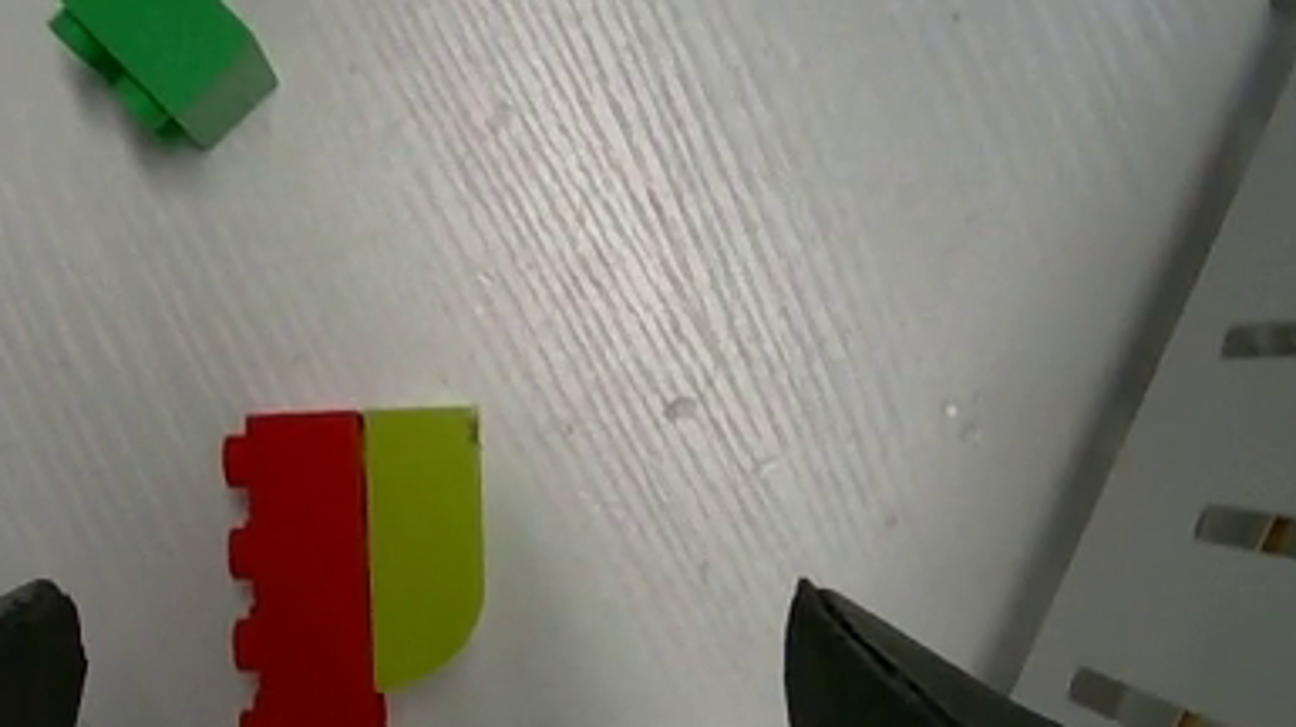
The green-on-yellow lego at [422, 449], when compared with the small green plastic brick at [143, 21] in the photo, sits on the right.
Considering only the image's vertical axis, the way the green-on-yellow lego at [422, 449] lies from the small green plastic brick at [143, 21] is down.
